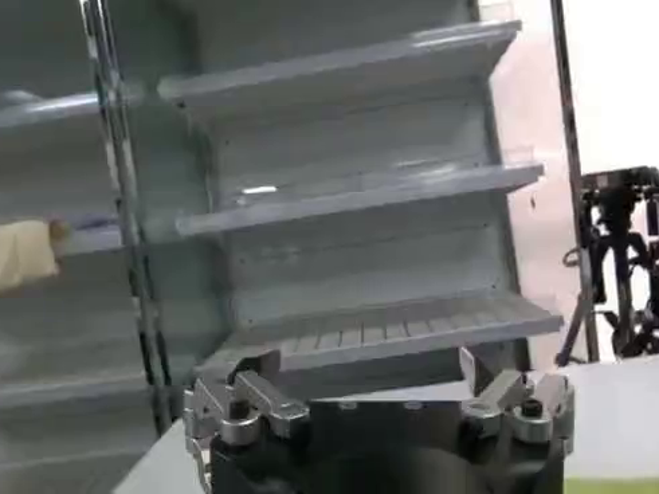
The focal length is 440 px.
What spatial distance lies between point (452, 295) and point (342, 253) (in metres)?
0.37

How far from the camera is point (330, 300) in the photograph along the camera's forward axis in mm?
1426

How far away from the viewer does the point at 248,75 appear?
1117mm

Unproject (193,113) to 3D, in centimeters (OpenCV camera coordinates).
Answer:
(-39.2, -38.8, 130.3)

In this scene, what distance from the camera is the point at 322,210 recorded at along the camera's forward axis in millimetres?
1050

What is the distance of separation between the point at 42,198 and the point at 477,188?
1.39 m

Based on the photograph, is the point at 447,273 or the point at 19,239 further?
the point at 447,273

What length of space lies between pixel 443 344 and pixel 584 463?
0.67m

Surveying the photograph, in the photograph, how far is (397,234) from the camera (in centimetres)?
140.4

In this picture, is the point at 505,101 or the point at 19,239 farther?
the point at 505,101

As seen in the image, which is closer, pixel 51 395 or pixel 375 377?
pixel 51 395

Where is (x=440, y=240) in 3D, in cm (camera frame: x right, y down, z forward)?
(35.5, -1.9, 139.6)

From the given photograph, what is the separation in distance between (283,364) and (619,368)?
2.357 ft

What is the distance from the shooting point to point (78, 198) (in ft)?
4.91

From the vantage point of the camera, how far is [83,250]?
1.09 m

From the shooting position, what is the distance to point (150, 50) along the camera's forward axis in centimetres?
116.0

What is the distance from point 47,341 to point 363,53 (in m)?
1.35

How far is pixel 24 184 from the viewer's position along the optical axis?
150.6 centimetres

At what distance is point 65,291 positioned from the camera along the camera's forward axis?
147.7cm

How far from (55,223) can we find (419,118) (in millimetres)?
1081

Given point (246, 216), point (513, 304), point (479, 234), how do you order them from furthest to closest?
point (479, 234)
point (513, 304)
point (246, 216)

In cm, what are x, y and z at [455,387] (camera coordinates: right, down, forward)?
(17.3, 19.2, 59.7)

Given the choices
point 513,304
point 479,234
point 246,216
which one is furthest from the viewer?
point 479,234
